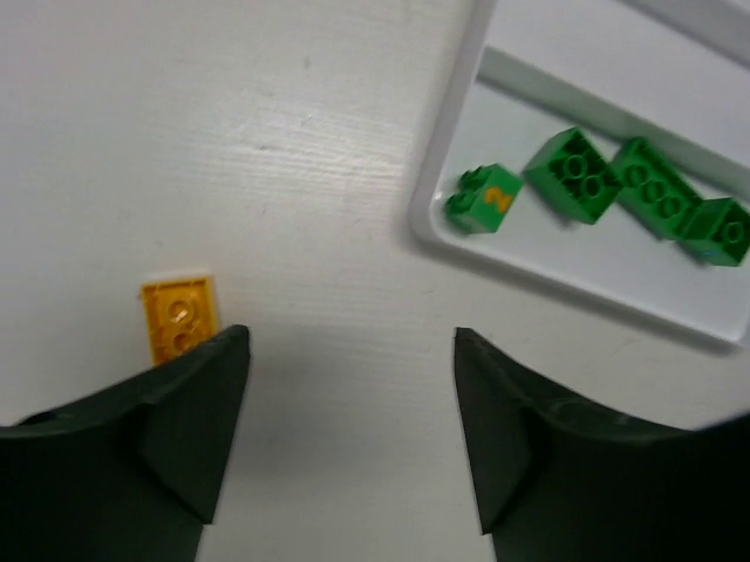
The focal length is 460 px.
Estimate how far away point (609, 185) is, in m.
0.268
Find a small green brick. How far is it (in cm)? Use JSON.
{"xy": [568, 172], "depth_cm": 26.0}
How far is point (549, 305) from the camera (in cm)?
28.9
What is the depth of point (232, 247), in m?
0.247
